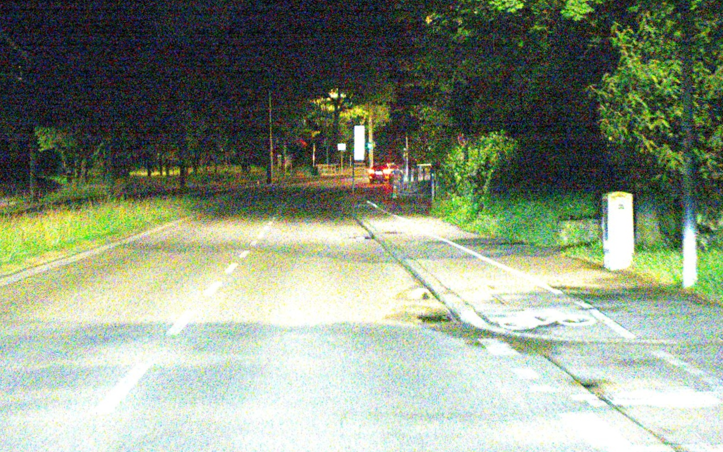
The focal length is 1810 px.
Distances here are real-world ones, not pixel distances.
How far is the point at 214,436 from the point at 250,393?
7.34 ft

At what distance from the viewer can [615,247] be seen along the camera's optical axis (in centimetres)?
2984

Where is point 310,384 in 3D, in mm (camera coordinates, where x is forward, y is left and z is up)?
(13467, 378, -1169)

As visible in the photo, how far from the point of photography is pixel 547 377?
14.2 metres

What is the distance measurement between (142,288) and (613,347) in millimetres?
9023

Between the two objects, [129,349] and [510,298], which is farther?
[510,298]

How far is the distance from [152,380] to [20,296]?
8855 mm

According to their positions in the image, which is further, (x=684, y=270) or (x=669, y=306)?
(x=684, y=270)

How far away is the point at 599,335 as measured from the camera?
17379 mm

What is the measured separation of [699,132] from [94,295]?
9.55m

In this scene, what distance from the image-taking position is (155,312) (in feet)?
65.4

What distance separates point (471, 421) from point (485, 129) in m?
42.2

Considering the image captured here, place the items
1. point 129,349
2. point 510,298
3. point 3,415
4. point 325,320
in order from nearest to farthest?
point 3,415 < point 129,349 < point 325,320 < point 510,298

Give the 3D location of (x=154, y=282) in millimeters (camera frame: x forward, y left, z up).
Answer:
(24979, 2857, -783)

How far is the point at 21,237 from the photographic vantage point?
102 feet

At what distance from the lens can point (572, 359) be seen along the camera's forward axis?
1552 cm

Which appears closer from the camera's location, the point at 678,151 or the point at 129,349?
the point at 129,349

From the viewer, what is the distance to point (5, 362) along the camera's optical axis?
48.0 feet

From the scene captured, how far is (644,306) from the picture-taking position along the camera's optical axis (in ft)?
64.7

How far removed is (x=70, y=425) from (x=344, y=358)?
459 centimetres

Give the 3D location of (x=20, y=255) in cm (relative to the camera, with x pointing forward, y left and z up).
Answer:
(2978, 561, -48)

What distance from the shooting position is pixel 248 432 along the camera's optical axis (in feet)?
36.2

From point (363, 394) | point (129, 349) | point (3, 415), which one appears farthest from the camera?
point (129, 349)
